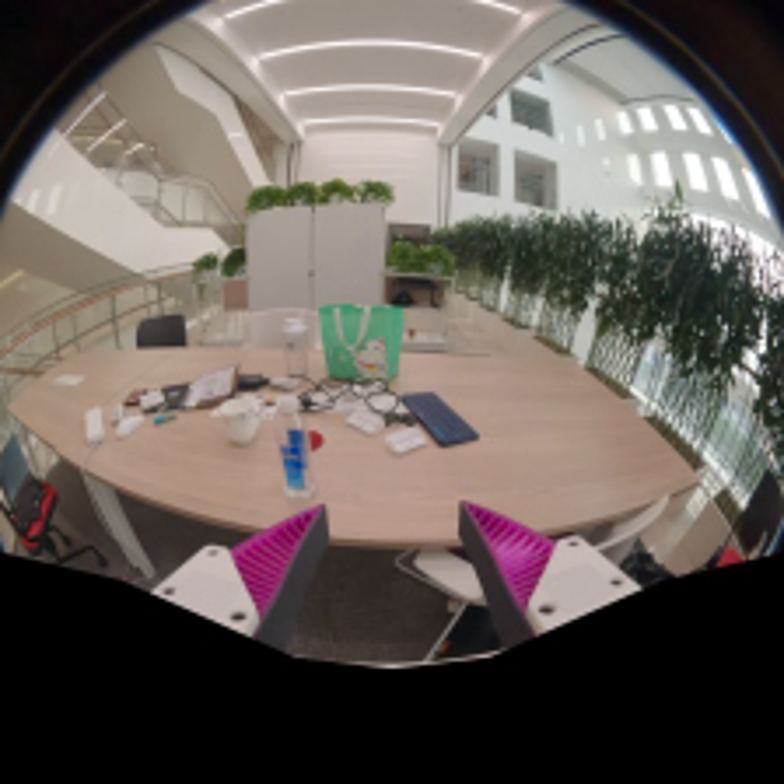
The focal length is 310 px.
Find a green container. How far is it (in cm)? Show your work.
Pixel: (362, 341)
Opposite edges: (323, 343), (400, 343)
Size in pixels = 400 - 323 = 77 px
Actual size ≈ 26.7 cm
Distance from the camera = focal length * actual size / size in pixels = 310 * 26.7 / 77 = 107.5 cm
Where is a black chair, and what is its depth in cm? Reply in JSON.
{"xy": [159, 334], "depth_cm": 169.0}
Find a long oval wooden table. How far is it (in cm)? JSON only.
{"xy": [526, 449], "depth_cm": 74.9}
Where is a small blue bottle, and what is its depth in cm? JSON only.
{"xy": [299, 456], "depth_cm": 52.4}
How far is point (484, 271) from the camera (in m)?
4.588
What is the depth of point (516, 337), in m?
3.511
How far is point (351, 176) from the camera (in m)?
5.988
